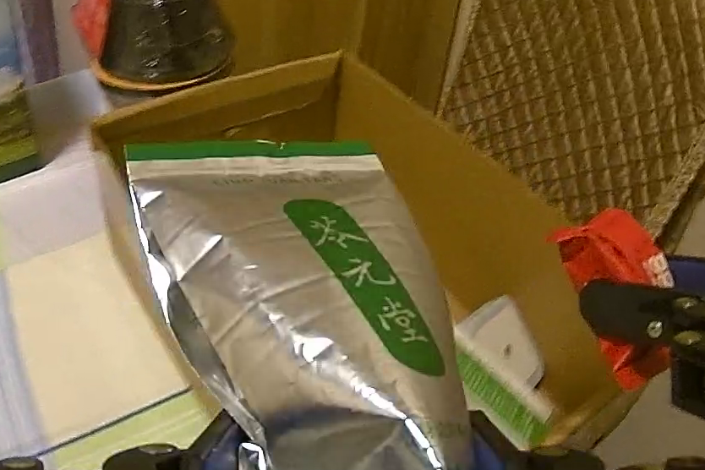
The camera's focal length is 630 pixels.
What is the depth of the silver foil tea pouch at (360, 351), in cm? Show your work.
Physical size ~ 5.6 cm
Endpoints: (210, 389), (451, 328)
Size in the image = sqrt((451 - 210)**2 + (389 - 328)**2) = 249 px
Depth = focal length * physical size / size in the image = 630 * 5.6 / 249 = 14.2 cm
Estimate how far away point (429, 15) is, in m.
0.952
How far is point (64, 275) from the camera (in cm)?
45.9
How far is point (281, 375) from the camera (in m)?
0.129
